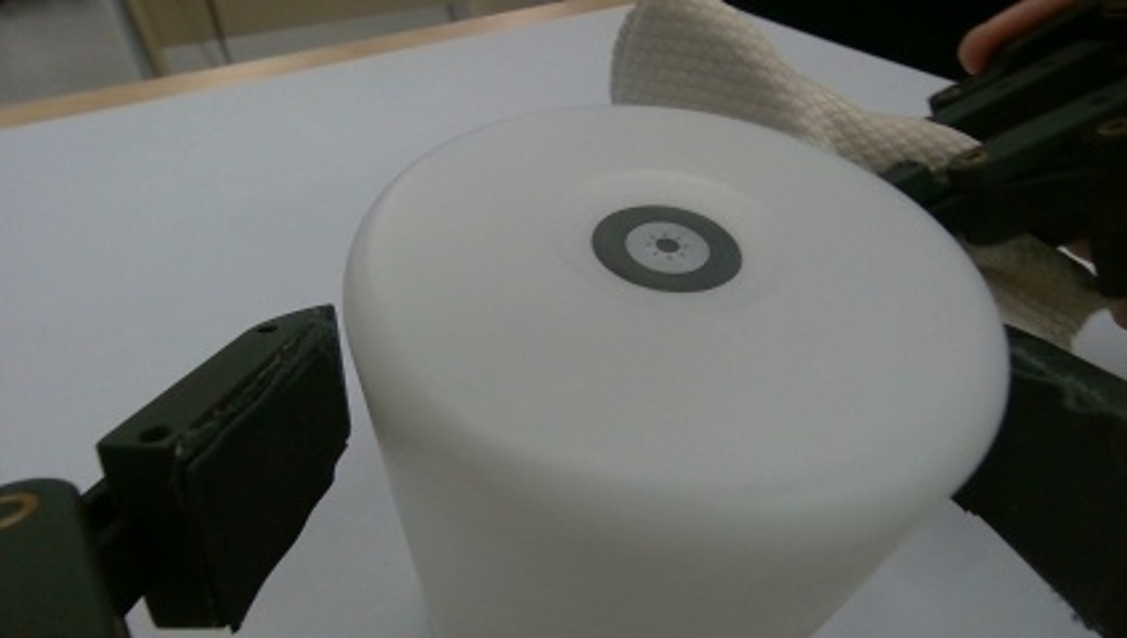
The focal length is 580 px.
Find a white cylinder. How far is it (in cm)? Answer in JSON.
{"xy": [665, 386], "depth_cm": 5.4}
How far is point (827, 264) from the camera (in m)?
0.068
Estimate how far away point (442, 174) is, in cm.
7.8
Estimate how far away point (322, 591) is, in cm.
15.9
